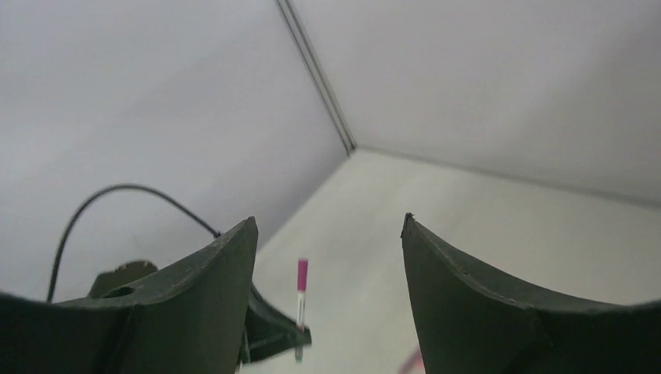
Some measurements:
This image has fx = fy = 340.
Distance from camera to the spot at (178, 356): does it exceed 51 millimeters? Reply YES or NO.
YES.
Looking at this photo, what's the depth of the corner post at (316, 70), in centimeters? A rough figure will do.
It's about 92 centimeters away.
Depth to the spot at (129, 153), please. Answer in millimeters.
Somewhere near 684 millimeters.
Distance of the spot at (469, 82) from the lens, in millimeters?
Approximately 648 millimeters.
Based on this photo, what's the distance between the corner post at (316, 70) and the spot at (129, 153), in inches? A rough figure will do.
Looks like 20 inches.
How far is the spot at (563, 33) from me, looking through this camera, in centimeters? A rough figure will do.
That's 49 centimeters.
